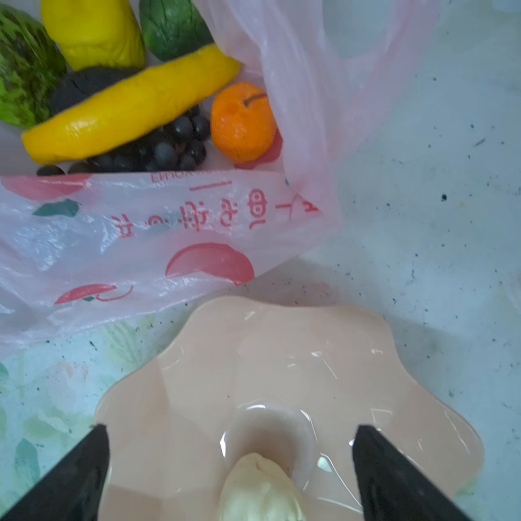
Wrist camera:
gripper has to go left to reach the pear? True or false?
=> False
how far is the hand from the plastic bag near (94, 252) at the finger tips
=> 0.145 m
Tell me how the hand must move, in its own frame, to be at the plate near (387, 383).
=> Right: 0.109 m, down: 0.065 m, forward: 0.086 m
